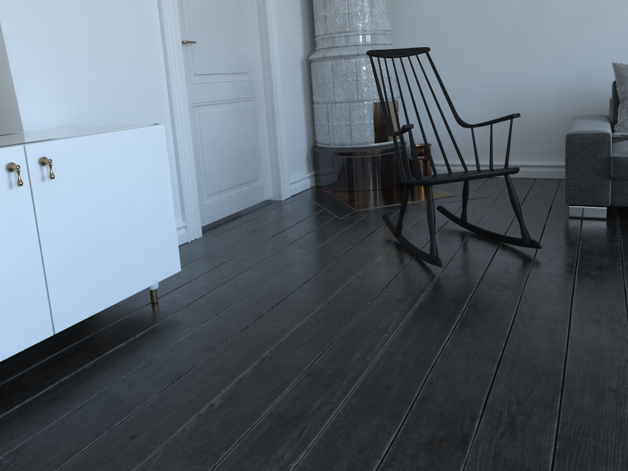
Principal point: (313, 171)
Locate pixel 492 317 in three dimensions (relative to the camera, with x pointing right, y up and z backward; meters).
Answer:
(0.62, -0.51, -1.89)

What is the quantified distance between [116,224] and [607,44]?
11.5 feet

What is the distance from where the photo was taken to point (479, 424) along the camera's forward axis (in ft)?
4.37

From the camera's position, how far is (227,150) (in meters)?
3.52

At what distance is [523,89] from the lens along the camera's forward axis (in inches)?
161

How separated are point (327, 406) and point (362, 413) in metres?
0.10

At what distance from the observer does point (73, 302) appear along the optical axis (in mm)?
1787

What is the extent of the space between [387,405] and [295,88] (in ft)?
9.98

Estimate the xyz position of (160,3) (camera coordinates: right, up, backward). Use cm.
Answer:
(-82, 89, -287)

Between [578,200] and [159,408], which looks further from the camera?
[578,200]

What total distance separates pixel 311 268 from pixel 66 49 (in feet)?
4.83

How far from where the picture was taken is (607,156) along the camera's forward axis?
9.44 ft

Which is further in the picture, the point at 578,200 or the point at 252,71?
the point at 252,71

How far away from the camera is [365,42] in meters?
4.01

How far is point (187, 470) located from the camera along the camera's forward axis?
4.08 feet

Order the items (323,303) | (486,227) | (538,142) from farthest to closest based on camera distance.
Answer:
(538,142)
(486,227)
(323,303)

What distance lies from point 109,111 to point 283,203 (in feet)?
5.23

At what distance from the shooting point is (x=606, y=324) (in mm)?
1787

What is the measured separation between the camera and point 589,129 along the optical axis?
296 centimetres

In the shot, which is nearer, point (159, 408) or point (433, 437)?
point (433, 437)

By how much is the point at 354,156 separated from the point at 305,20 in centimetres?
117

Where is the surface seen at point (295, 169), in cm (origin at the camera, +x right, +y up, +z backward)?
(-14, 1, -421)

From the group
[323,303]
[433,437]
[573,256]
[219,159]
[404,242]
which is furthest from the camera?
[219,159]
